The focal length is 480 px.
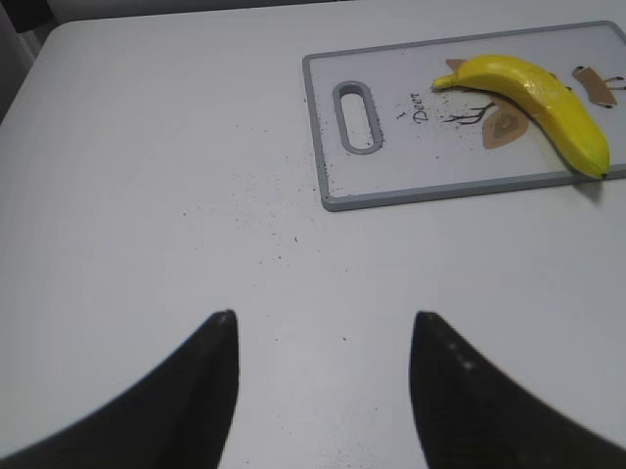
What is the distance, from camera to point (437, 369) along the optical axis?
0.317 ft

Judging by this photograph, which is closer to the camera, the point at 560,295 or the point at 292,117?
the point at 560,295

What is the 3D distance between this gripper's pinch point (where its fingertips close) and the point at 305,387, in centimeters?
22.9

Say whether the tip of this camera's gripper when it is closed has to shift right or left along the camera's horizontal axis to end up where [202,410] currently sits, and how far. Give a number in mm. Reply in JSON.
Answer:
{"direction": "left", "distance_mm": 23}

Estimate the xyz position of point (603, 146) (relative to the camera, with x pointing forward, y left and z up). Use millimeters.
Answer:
(402, -238, 61)

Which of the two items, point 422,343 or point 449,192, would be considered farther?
point 449,192

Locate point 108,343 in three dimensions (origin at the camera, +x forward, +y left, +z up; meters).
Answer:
(0.362, 0.156, -0.093)

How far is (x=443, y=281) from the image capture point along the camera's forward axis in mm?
376

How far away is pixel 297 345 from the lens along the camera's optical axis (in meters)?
0.352

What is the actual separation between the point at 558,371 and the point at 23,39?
73.1cm

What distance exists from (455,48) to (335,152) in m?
0.209

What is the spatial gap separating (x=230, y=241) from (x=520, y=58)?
0.376 metres

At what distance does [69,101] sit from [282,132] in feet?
0.819

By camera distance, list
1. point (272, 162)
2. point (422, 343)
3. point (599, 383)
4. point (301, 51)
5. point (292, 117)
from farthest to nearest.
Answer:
point (301, 51) > point (292, 117) > point (272, 162) > point (599, 383) > point (422, 343)

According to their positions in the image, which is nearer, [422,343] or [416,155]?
[422,343]

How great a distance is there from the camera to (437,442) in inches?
3.88

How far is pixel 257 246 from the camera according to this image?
16.02 inches

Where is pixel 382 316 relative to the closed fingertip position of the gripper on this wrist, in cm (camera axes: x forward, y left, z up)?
(24.2, -4.8, -4.0)

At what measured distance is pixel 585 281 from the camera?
37.0 centimetres

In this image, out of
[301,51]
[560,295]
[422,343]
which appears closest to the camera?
[422,343]

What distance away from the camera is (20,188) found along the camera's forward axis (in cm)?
46.5

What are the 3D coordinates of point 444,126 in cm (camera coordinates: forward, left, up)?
(47.3, -12.6, 9.2)

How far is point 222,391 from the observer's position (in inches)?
4.05

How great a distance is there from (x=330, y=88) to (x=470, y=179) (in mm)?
187

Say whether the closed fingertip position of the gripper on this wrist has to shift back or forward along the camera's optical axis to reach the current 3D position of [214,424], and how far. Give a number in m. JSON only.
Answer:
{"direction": "back", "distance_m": 0.022}

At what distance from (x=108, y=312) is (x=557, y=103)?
425 millimetres

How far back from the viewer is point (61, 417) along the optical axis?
0.331 meters
